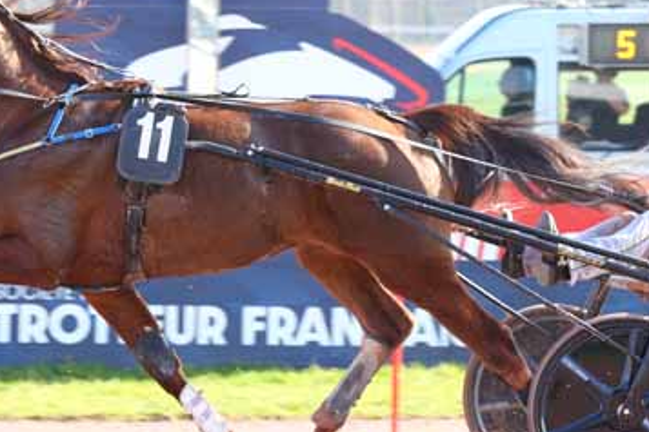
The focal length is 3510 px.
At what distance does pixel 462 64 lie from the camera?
29.0 metres

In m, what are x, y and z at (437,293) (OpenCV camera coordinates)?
(0.46, 0.31, 14.23)

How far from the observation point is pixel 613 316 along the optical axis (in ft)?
45.2

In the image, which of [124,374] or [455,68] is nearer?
[124,374]

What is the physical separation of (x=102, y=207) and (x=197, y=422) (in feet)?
3.29

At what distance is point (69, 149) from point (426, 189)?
151 cm

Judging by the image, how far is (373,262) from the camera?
46.8 feet

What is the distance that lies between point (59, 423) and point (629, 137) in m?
11.7

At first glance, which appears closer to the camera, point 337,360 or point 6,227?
point 6,227

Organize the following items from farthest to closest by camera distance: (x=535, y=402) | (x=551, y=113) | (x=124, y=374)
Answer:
(x=551, y=113) → (x=124, y=374) → (x=535, y=402)

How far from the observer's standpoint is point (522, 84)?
2901cm

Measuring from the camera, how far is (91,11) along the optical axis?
21944 mm

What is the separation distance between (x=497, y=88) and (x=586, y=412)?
51.1 feet

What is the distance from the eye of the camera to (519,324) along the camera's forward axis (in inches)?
595

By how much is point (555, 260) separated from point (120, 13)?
830cm

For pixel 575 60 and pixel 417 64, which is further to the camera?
pixel 575 60

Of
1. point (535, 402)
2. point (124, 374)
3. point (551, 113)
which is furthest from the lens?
point (551, 113)

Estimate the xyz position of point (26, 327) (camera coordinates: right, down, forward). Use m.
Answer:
(-1.71, 0.64, 20.09)

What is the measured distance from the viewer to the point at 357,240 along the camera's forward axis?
560 inches

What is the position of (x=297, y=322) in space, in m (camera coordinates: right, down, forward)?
(-0.16, 0.62, 20.43)

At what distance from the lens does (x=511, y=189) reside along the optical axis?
15.6 metres

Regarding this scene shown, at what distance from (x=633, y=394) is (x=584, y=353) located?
290 mm

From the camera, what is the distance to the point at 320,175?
1387cm
